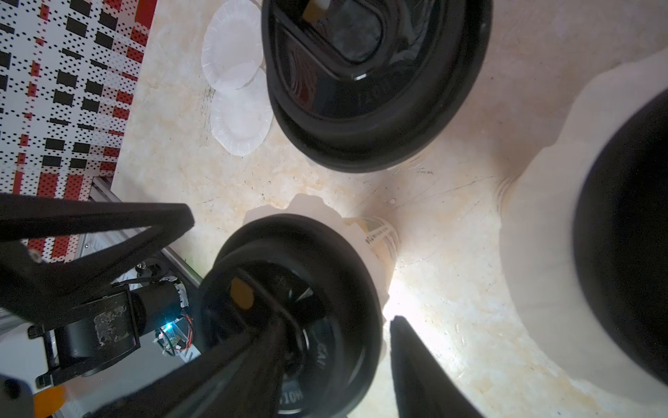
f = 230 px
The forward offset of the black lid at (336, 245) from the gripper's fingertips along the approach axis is 1.4 cm.
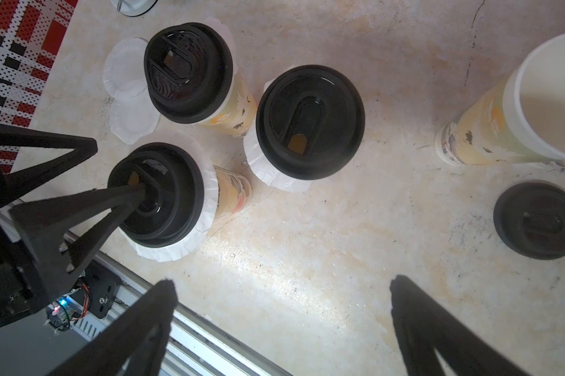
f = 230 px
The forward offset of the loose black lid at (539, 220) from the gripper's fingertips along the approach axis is 16.4 cm.
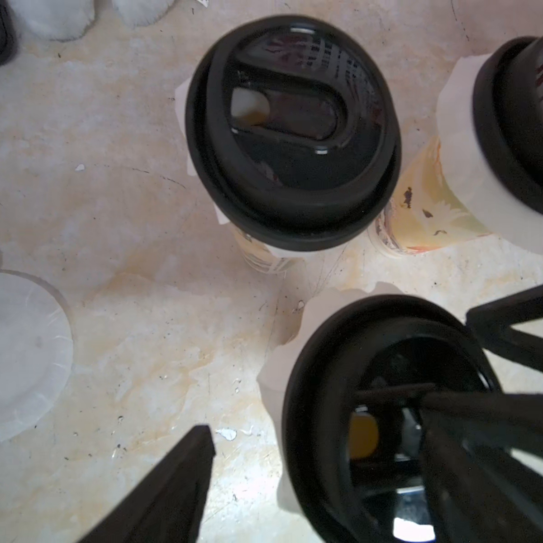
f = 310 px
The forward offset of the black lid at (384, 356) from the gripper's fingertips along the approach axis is 1.7 cm.
